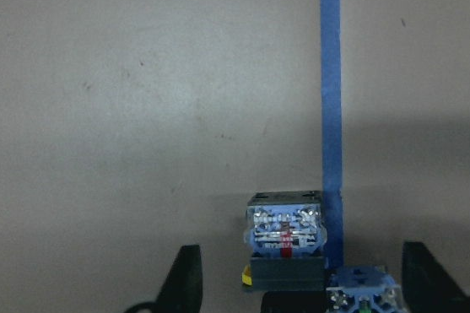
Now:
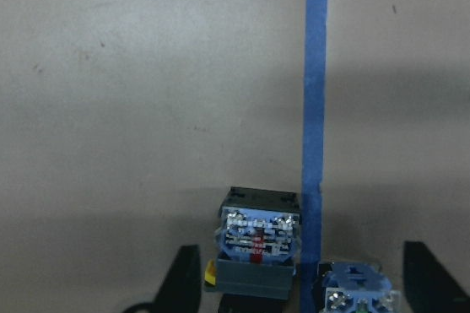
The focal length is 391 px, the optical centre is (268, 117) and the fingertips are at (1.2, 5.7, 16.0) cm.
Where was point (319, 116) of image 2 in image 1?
[337, 123]
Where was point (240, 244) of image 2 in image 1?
[269, 240]
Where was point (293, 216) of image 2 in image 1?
[314, 207]
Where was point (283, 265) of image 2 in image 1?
[313, 256]
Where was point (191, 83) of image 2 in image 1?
[218, 94]
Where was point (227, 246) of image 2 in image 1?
[257, 244]
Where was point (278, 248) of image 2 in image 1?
[305, 239]
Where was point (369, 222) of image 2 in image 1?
[389, 228]
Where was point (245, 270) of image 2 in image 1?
[277, 265]
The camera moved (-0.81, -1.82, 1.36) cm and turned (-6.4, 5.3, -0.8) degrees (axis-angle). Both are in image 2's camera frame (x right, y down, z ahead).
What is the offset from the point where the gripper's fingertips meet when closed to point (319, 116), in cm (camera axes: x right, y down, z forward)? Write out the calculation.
In image 1: (337, 123)
Lens distortion: small
Without the rotation = (337, 123) rotated by (6.4, -5.3, 0.8) degrees = (301, 80)
Shift in y = 80 - 116 = -36 px
Pixels from centre = 80 - 117 = -37 px
Depth = (focal length * move down - pixels from centre * move ahead) / shift = (391 * (-1.82) - (-37) * 1.36) / (-36) = (-711.62 - (-50.32)) / (-36) = -661.3 / (-36) = 18.4 cm
Right of the camera = (x - centre x) * depth / focal length = (319 - 268) * 18.4 / 391 = 2.4 cm
Down from the camera = (y - centre y) * depth / focal length = (116 - 117) * 18.4 / 391 = 0.0 cm
Offset = (right, down, depth) - fingertips = (2.4, 0.0, 18.4) - (1.2, 5.7, 16.0) = (1.2, -5.7, 2.4) cm
Is that point where the fingertips would close? no
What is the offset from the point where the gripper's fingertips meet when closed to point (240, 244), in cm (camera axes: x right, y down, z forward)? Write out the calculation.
In image 1: (269, 240)
Lens distortion: small
Without the rotation = (269, 240) rotated by (6.4, -5.3, 0.8) degrees = (232, 194)
Shift in y = 194 - 244 = -50 px
Pixels from centre = 194 - 117 = 77 px
Depth = (focal length * move down - pixels from centre * move ahead) / shift = (391 * (-1.82) - 77 * 1.36) / (-50) = (-711.62 - 104.72) / (-50) = -816.34 / (-50) = 16.3 cm
Right of the camera = (x - centre x) * depth / focal length = (240 - 268) * 16.3 / 391 = -1.2 cm
Down from the camera = (y - centre y) * depth / focal length = (244 - 117) * 16.3 / 391 = 5.3 cm
Offset = (right, down, depth) - fingertips = (-1.2, 5.3, 16.3) - (1.2, 5.7, 16.0) = (-2.4, -0.4, 0.3) cm
Is that point where the fingertips would close? maybe
